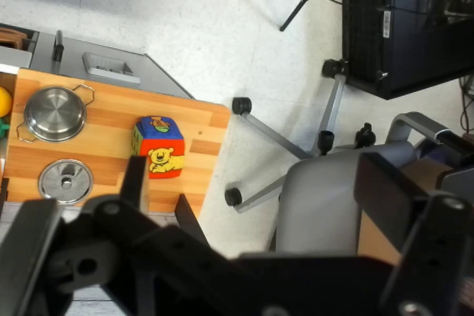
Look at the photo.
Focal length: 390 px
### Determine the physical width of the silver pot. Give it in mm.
97 mm

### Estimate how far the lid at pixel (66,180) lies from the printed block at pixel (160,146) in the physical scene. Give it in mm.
210 mm

